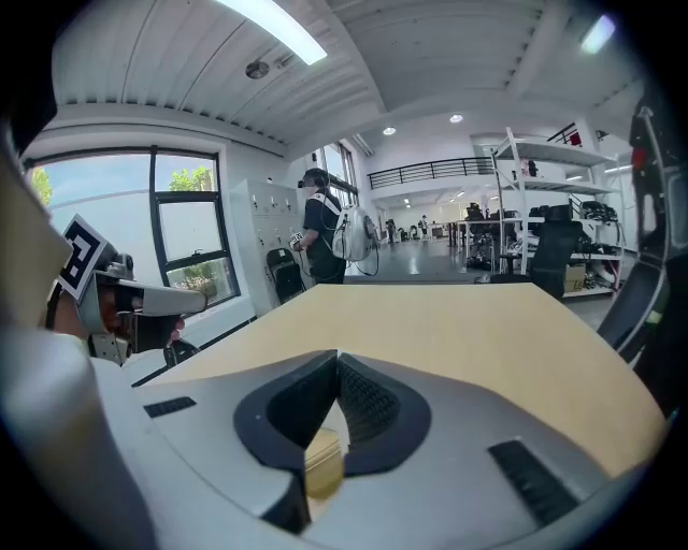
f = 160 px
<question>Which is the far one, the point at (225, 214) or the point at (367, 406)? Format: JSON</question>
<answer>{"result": "point at (225, 214)"}</answer>
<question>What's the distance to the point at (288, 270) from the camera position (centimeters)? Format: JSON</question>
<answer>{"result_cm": 197}</answer>
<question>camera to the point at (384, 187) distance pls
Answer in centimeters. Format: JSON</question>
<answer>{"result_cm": 490}</answer>
